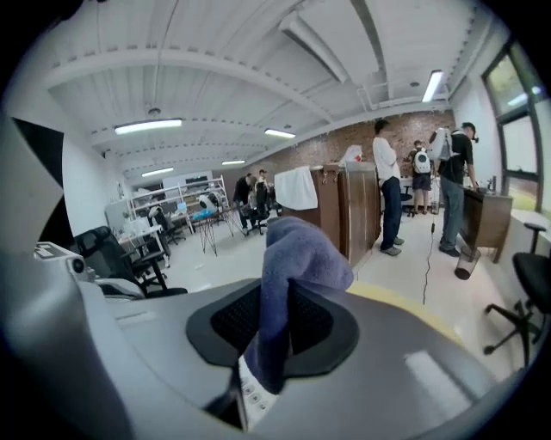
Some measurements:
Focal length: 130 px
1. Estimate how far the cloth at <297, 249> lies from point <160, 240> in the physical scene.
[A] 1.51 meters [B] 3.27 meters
B
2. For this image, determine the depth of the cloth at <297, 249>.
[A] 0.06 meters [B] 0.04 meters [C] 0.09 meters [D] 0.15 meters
C
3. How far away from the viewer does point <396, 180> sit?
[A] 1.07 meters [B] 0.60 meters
A
